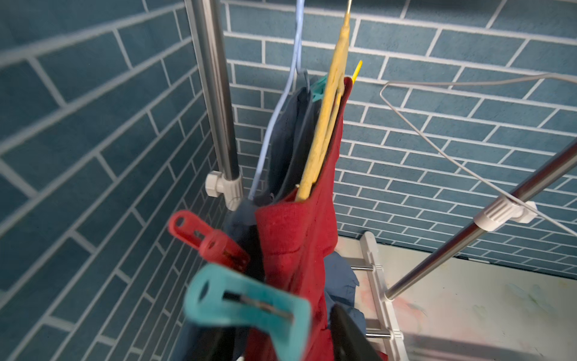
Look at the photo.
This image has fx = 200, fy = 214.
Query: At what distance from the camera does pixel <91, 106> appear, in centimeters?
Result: 20.7 centimeters
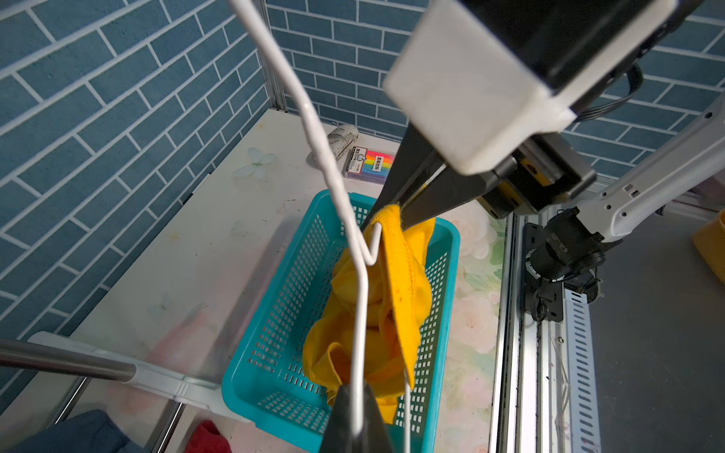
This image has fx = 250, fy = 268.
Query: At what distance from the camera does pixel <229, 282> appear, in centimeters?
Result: 47.9 centimeters
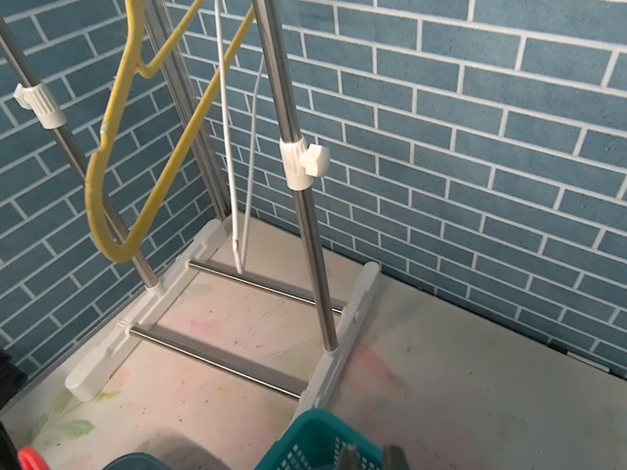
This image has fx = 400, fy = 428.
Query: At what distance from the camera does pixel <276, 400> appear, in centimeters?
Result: 65.7 centimeters
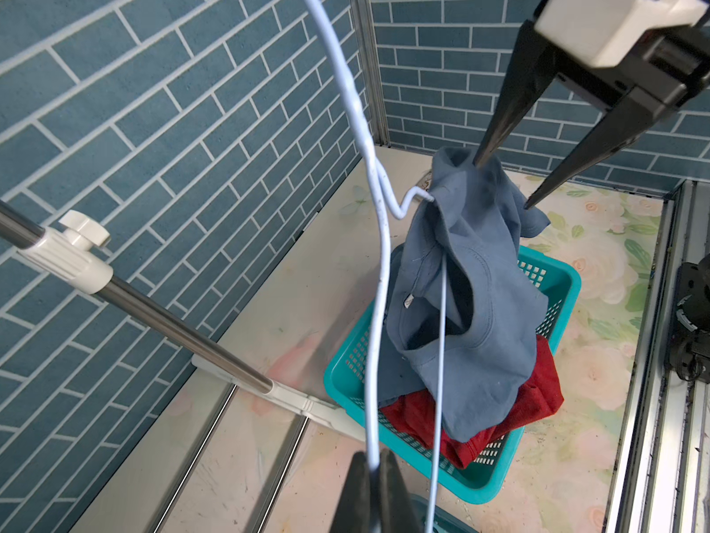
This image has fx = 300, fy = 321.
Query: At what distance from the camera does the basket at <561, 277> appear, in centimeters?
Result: 44.9 centimeters
